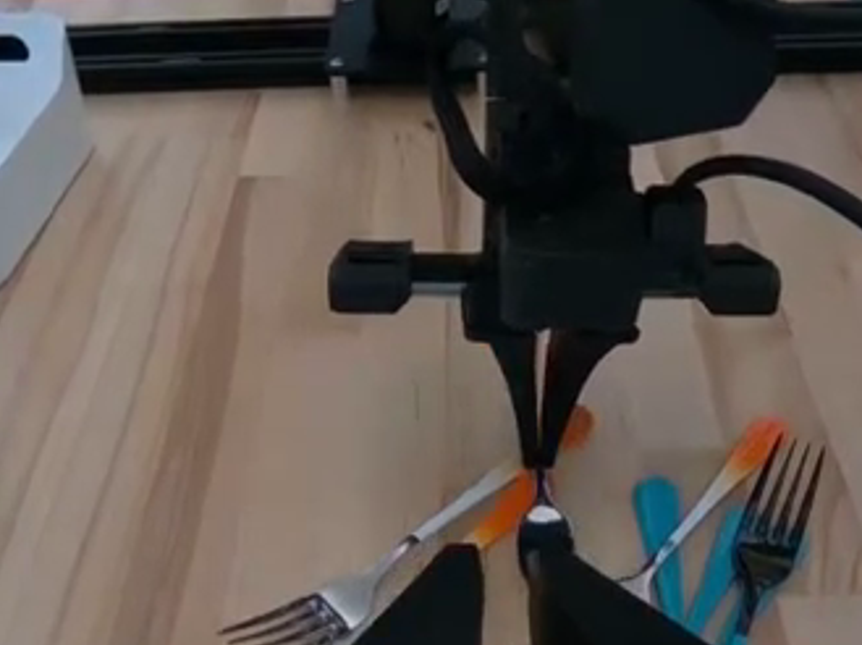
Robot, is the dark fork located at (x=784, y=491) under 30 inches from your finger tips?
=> Yes
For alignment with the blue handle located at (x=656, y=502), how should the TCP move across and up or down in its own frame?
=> 3.4 inches to the right / 3.9 inches down
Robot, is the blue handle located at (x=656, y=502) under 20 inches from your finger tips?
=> Yes
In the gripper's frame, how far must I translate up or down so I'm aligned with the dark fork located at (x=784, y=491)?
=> 3.8 inches down
